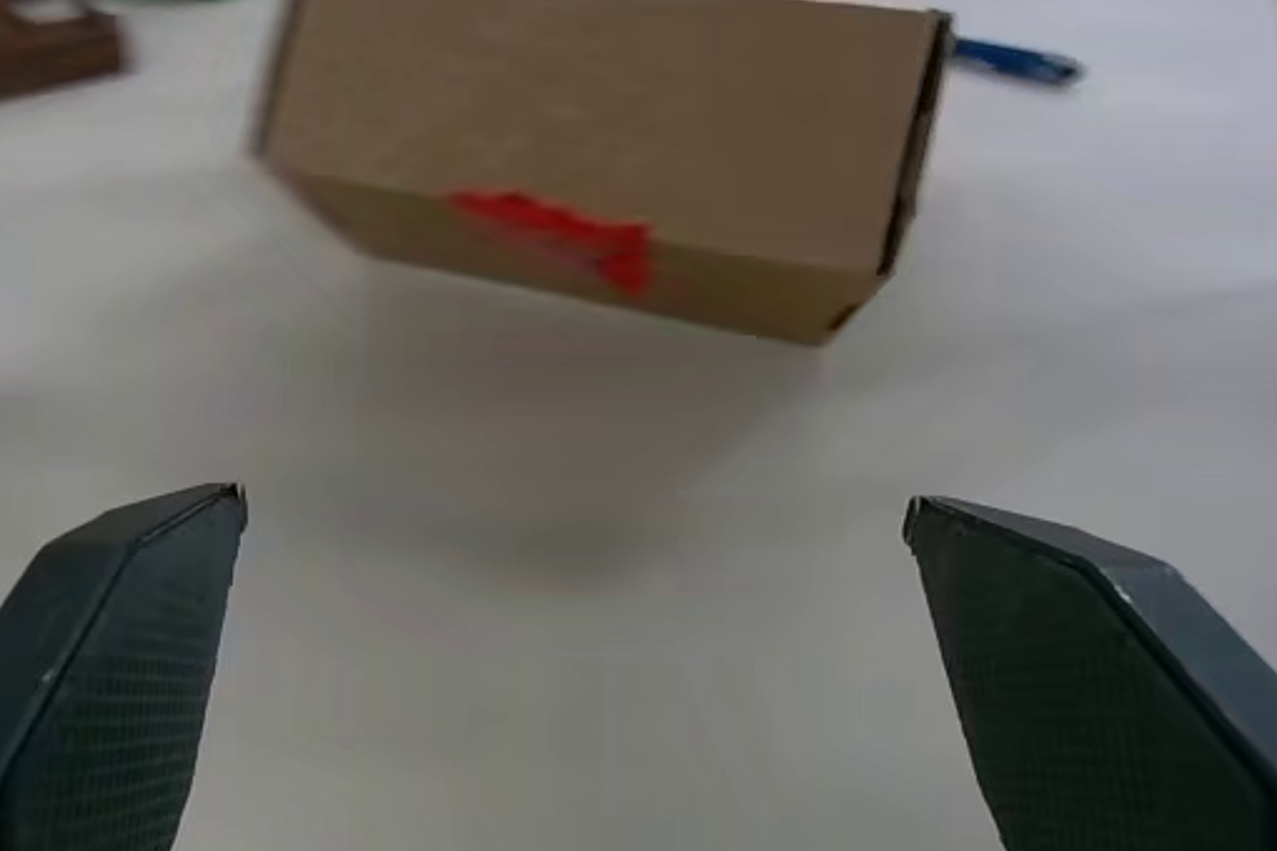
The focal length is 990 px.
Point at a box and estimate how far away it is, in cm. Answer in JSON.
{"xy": [679, 153], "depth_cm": 21.3}
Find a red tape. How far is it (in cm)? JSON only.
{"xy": [612, 249], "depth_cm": 22.6}
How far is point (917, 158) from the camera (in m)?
0.203
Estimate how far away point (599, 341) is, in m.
0.260
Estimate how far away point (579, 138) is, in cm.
21.7
